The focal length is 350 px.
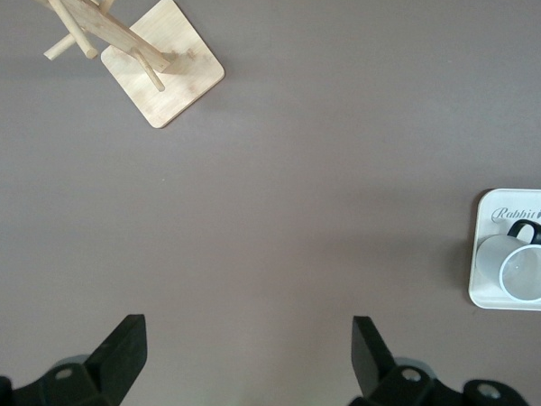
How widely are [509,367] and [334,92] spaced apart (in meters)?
0.61

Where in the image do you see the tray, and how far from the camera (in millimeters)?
[493, 204], 609 millimeters

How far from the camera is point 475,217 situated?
0.62 meters

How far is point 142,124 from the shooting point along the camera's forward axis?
2.050ft

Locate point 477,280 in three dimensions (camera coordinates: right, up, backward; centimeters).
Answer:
(37.5, -14.0, -62.8)

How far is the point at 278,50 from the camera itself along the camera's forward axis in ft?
1.95

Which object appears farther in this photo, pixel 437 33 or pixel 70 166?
pixel 70 166

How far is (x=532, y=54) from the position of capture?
572 millimetres

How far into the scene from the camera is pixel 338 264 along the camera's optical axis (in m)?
0.65

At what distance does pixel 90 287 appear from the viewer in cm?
67.7

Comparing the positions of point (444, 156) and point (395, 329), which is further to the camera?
point (395, 329)

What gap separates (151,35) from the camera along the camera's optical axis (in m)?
0.59

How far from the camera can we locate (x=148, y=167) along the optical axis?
0.64m

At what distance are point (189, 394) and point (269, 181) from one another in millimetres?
461

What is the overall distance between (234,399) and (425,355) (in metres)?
0.38

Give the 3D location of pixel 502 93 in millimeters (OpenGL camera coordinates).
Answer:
(392, 185, -584)

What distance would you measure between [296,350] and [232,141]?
416 mm

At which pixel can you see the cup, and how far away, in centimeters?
[520,270], 61.4 centimeters

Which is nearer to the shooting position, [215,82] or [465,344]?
[215,82]
